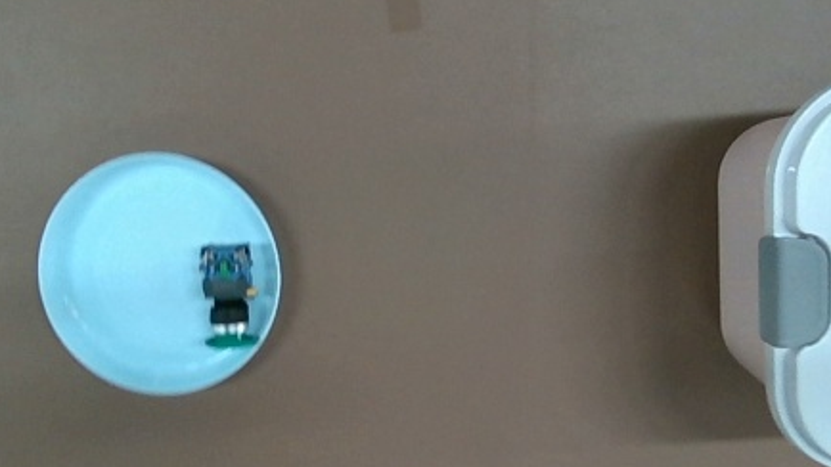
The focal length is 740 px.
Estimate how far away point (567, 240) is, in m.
0.572
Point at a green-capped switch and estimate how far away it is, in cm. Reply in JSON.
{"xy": [230, 293], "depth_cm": 55.2}
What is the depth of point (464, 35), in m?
0.551
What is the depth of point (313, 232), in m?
0.573
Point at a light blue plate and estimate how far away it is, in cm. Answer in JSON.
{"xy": [117, 268], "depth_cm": 57.6}
